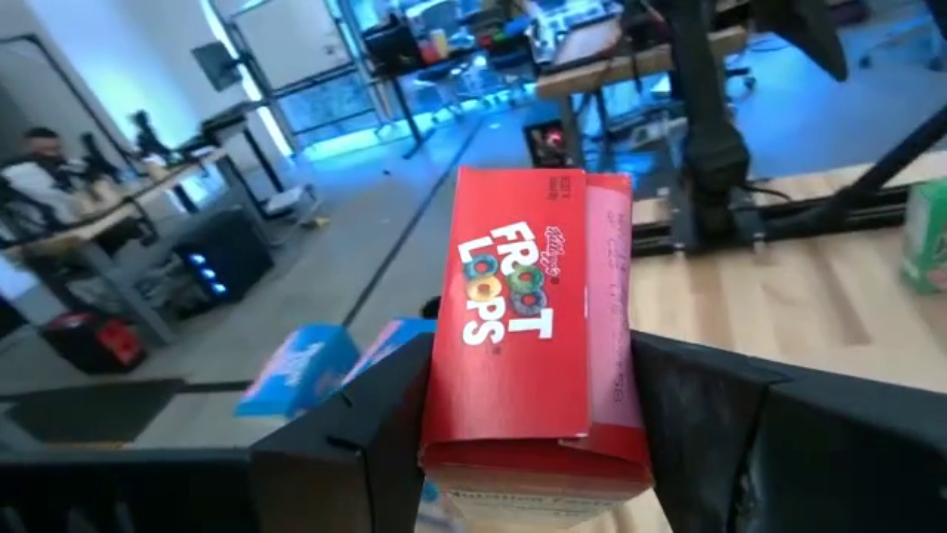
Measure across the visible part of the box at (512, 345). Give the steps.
Real size: about 3.8 cm
Opposite edges: (434, 344), (628, 347)
Size in the image = sqrt((628 - 434)^2 + (347 - 344)^2) = 194 px
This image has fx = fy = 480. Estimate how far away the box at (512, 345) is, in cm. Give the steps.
Depth = focal length * real size / size in the image = 480 * 3.8 / 194 = 9.4 cm
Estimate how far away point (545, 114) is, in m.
2.894
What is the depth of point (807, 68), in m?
3.412
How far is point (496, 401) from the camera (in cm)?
8.6
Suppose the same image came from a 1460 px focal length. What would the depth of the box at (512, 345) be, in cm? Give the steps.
Depth = focal length * real size / size in the image = 1460 * 3.8 / 194 = 28.6 cm
